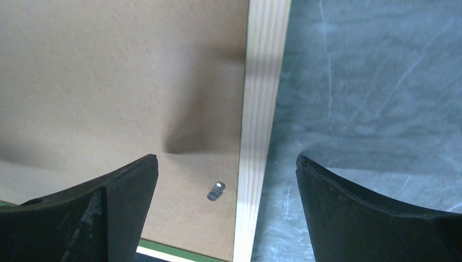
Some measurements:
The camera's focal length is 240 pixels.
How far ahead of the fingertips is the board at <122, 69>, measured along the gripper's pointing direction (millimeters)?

It's 37 millimeters.

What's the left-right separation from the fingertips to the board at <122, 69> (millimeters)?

62 millimeters left or so.

